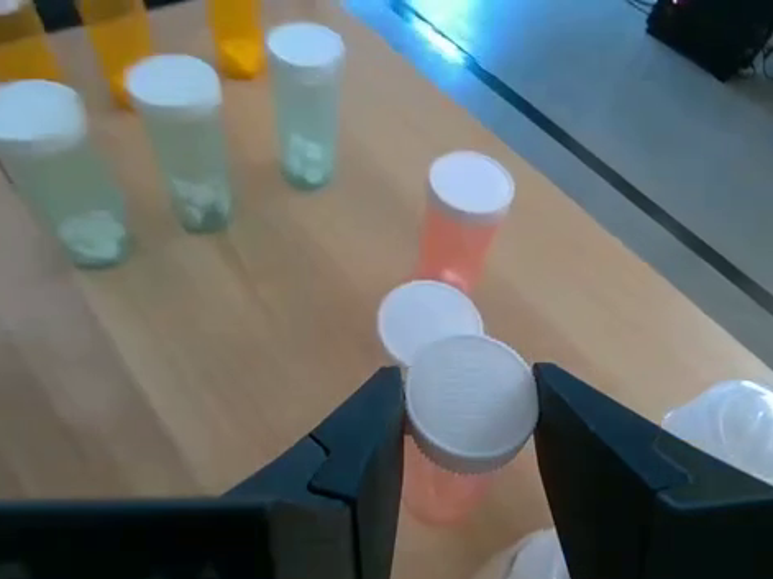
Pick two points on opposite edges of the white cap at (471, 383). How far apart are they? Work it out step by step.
Real size ≈ 2.6 cm
Edges: (471, 335), (471, 473)
Size in the image = 473 − 335 = 138 px
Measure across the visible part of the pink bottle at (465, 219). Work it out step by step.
Real size ≈ 2.2 cm
Edges: (427, 208), (496, 229)
Size in the image = √((496 − 427)² + (229 − 208)²) = 72 px
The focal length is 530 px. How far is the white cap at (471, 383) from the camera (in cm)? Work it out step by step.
Depth = focal length × real size ÷ size in the image = 530 × 2.6 ÷ 138 = 10.0 cm
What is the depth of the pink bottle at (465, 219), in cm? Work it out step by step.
Depth = focal length × real size ÷ size in the image = 530 × 2.2 ÷ 72 = 16.2 cm
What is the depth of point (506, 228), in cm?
23.6
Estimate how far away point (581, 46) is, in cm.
232.6
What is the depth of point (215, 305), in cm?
19.3
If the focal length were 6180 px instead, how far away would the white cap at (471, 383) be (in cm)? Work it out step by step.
Depth = focal length × real size ÷ size in the image = 6180 × 2.6 ÷ 138 = 116.4 cm
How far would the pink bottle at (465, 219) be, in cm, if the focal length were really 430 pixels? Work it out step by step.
Depth = focal length × real size ÷ size in the image = 430 × 2.2 ÷ 72 = 13.1 cm
